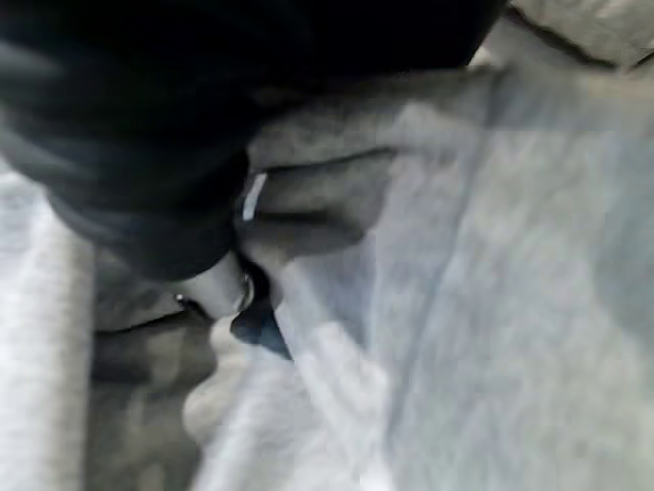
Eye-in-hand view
**Question:** distance camera pixel (x=613, y=222)
I need it in cm.
**Answer:** 7.0

**Question:** how far is pixel (x=613, y=222) from pixel (x=612, y=314) in real life
I need it in cm.
**Answer:** 2.0

**Question:** Any idea how far pixel (x=496, y=176) is from pixel (x=220, y=263) in cm?
**Answer:** 7.2

**Question:** Please report the distance between the lens and pixel (x=496, y=176). I need it in cm.
**Answer:** 8.1

**Question:** I want to know how far pixel (x=161, y=263) is from pixel (x=584, y=284). I need it in cm.
**Answer:** 9.2

